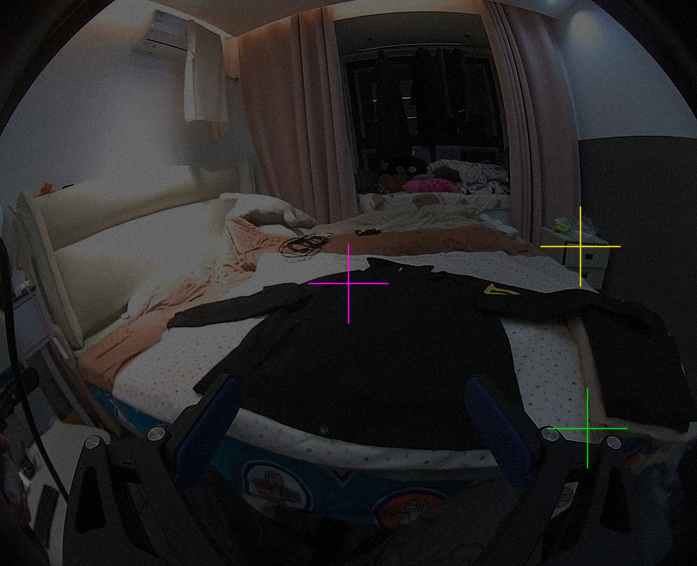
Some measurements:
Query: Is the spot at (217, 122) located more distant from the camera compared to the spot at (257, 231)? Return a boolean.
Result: True
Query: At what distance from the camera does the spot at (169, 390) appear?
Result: The range from the camera to the spot at (169, 390) is 45.1 centimetres.
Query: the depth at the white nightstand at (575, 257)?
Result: The depth of the white nightstand at (575, 257) is 125.0 centimetres.
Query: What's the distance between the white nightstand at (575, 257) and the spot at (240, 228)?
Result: From the white nightstand at (575, 257) to the spot at (240, 228) it is 200.0 centimetres.
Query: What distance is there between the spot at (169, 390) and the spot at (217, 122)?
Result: A straight line from the spot at (169, 390) to the spot at (217, 122) would be 198.9 centimetres long.
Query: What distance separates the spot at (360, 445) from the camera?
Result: Measured from the camera, the spot at (360, 445) is 34.5 centimetres away.
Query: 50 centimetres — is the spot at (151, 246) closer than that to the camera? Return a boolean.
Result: False
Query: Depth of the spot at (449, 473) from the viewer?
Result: Looking through the camera, the spot at (449, 473) is about 33.1 centimetres away.
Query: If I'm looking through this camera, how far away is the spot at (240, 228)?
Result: The range from the camera to the spot at (240, 228) is 127.3 centimetres.
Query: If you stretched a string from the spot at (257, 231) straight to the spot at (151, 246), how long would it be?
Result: Measured point to point, the spot at (257, 231) and the spot at (151, 246) are 59.2 centimetres apart.
